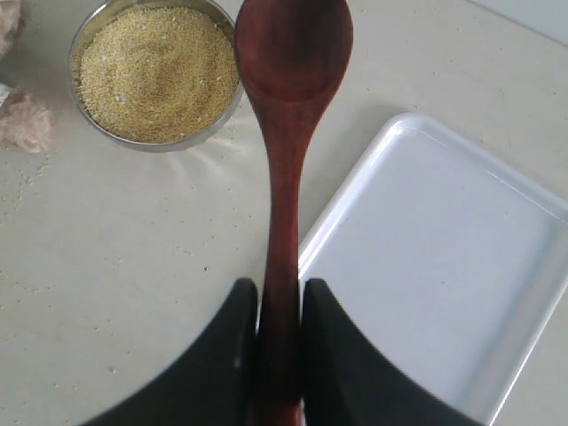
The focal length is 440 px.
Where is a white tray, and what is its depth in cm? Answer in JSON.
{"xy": [438, 246], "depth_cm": 37.5}
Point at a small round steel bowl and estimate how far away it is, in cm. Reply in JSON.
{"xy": [99, 21], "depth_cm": 35.1}
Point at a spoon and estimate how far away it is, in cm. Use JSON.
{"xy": [293, 43], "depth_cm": 13.0}
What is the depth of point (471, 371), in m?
0.352
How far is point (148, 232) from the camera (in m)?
0.378
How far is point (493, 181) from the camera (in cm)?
38.8
